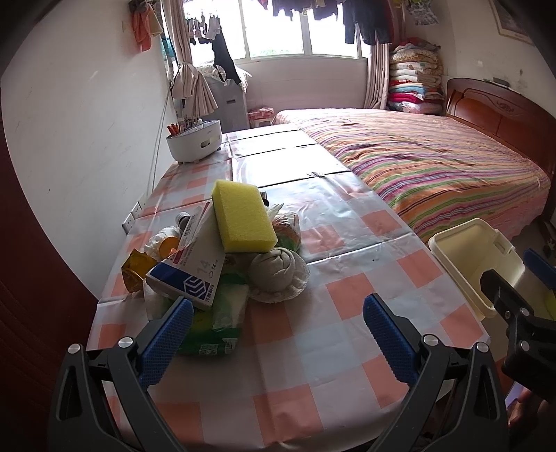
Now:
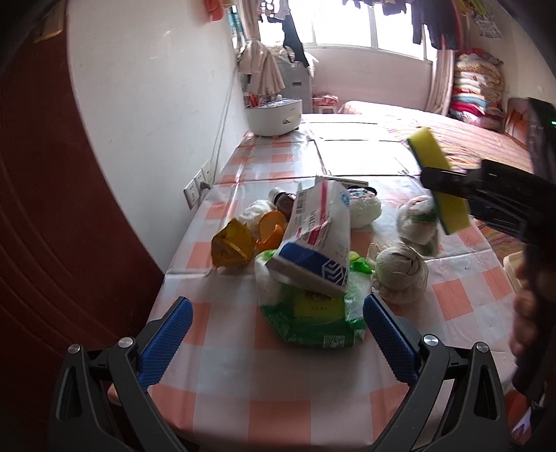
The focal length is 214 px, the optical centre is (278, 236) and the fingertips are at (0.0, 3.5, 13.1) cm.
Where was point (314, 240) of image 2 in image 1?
[178, 259]
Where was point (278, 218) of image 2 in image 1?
[174, 243]
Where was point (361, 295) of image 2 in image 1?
[230, 305]
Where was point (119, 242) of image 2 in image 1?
[59, 280]
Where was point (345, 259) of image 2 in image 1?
[210, 274]
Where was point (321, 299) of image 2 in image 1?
[198, 312]
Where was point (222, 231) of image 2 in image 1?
[126, 262]
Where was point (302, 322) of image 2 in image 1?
[185, 334]
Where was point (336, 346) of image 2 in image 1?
[210, 353]
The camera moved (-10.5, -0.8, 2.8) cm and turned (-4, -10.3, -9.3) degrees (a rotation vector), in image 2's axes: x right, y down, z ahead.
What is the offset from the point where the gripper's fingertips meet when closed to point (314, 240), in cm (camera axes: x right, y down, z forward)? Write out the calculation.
In image 1: (178, 259)
Lens distortion: too large to triangulate
Depth ≈ 19.7 cm
Right of the camera = (x − centre x) × depth / focal length = (314 − 278) × 19.7 / 214 = 3.3 cm
Down from the camera = (y − centre y) × depth / focal length = (240 − 236) × 19.7 / 214 = 0.4 cm
From the fingertips = (right, down, depth) − fingertips = (3.3, 0.4, 19.7) − (0.0, 3.5, 13.1) = (3.3, -3.1, 6.6) cm
Between the fingers? no
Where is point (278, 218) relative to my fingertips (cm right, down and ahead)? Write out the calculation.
In image 1: (174, 243)
Lens distortion: too large to triangulate
Depth ≈ 30.4 cm
Right of the camera = (x − centre x) × depth / focal length = (278 − 278) × 30.4 / 214 = 0.0 cm
Down from the camera = (y − centre y) × depth / focal length = (218 − 236) × 30.4 / 214 = -2.6 cm
From the fingertips = (right, down, depth) − fingertips = (0.0, -2.6, 30.4) − (0.0, 3.5, 13.1) = (0.0, -6.1, 17.3) cm
Between the fingers? no
